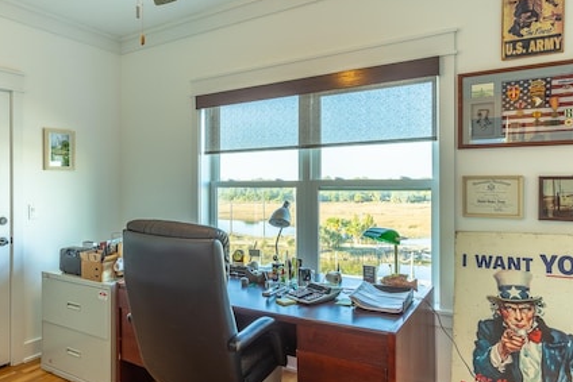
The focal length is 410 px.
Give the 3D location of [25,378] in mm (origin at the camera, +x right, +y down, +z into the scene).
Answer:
(-1758, 1265, 2546)

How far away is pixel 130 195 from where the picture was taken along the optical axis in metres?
3.52

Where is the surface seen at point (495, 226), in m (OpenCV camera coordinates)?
(1.07, 0.18, 2.32)

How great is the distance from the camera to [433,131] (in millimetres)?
2465

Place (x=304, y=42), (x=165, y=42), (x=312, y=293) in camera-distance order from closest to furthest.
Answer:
(x=312, y=293) < (x=304, y=42) < (x=165, y=42)

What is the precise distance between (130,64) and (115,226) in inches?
57.5

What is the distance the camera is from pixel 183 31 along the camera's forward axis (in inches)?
126

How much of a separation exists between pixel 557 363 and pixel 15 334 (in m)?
3.24

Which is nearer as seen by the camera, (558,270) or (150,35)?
(558,270)

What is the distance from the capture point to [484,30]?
233 centimetres

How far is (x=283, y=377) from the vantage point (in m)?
2.80

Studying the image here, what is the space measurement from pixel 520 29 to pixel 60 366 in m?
3.36

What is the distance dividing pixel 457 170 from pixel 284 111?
3.78 feet

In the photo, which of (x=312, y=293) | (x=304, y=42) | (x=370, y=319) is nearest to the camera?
(x=370, y=319)

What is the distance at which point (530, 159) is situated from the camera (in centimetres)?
225

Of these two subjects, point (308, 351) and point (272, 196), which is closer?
point (308, 351)

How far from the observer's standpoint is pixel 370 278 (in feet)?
7.83

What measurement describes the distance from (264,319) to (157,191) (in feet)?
6.39

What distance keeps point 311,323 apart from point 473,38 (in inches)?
67.8

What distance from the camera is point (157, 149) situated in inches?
133

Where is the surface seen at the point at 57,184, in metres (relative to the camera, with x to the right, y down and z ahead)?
(-1.82, -0.05, 3.04)

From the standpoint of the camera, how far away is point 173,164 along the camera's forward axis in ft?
10.8

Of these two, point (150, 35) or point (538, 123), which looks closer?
point (538, 123)
